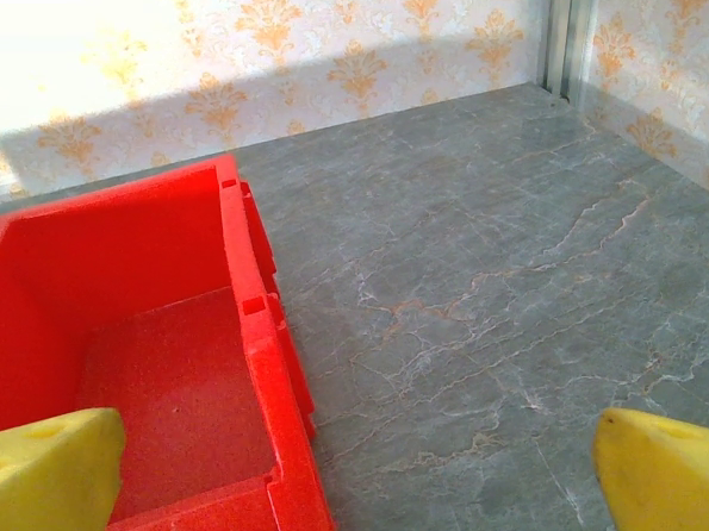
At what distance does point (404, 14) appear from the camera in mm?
435

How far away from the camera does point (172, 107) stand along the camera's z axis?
445 millimetres

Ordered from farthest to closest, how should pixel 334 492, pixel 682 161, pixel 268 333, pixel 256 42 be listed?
pixel 256 42
pixel 682 161
pixel 334 492
pixel 268 333

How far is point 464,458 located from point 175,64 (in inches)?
16.18

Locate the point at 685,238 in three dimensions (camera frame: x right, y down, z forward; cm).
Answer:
(18.3, -1.5, 25.4)

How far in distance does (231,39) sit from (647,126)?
14.83 inches

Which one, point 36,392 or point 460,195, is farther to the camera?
point 460,195

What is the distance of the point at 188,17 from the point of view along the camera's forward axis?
40.2 cm

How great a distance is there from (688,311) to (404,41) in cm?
35.3

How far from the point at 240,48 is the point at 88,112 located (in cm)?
15.5

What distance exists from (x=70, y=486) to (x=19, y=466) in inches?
0.50

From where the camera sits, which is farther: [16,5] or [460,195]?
[16,5]

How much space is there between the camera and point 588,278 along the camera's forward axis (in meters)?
0.243

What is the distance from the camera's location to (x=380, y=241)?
0.296m

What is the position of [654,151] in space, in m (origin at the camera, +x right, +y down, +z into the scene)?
(0.259, -0.098, 0.395)

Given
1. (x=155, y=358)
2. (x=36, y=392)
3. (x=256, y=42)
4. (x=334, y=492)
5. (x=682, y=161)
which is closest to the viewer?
(x=334, y=492)

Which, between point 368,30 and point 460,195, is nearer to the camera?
point 460,195

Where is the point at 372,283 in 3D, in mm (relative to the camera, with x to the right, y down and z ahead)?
(10, 10, 266)

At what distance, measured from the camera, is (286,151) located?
42.3cm

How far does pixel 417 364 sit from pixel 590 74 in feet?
1.286

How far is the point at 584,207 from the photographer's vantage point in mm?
289

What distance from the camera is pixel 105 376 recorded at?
0.241 meters

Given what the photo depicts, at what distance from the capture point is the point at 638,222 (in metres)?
0.271
